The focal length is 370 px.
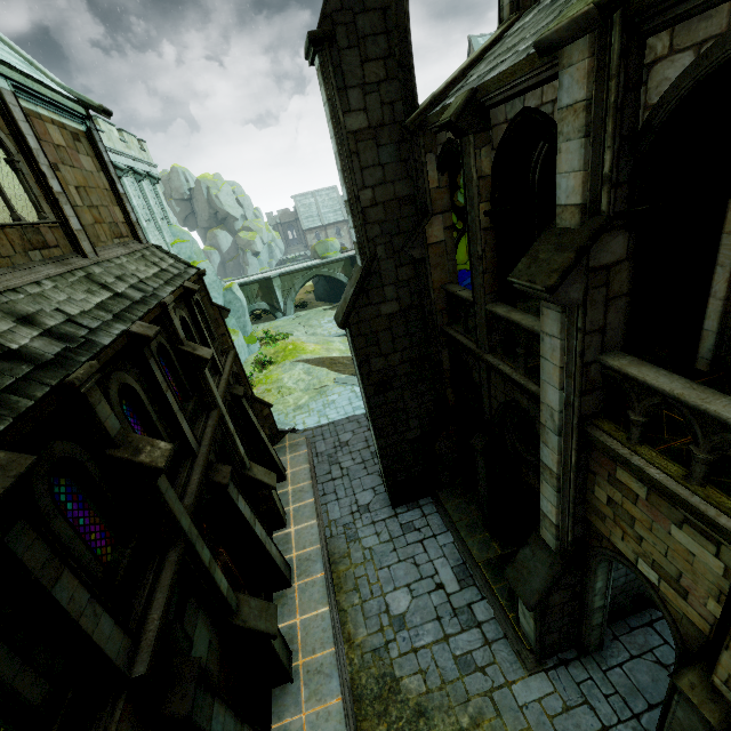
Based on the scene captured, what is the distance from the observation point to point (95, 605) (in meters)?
4.69

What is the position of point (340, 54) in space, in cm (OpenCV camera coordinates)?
(-55, -697, 818)

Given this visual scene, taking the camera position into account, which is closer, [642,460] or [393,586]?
[642,460]

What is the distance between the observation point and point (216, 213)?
6359 cm

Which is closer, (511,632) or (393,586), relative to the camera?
(511,632)

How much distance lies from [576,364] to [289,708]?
1022 cm

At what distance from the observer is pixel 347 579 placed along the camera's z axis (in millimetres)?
11742

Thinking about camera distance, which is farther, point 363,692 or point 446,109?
point 363,692

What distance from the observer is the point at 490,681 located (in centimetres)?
870

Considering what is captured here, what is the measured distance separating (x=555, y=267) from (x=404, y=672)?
10147mm

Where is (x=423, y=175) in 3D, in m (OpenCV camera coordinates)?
(1.48, -4.89, 9.40)

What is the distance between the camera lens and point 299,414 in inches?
849

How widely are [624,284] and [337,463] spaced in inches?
549

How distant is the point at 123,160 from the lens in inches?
830

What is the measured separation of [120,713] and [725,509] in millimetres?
7731

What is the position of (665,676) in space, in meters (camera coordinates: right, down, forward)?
(6.68, 6.94, 8.15)

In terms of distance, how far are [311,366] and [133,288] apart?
16.9 metres

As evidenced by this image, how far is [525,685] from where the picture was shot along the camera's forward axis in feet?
27.9

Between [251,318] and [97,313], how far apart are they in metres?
36.9

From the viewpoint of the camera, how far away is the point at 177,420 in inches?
342

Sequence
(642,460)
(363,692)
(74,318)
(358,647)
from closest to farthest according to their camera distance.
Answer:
(642,460) < (74,318) < (363,692) < (358,647)

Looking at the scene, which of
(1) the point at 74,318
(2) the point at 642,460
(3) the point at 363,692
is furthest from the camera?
(3) the point at 363,692

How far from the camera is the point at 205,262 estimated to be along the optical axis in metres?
26.4
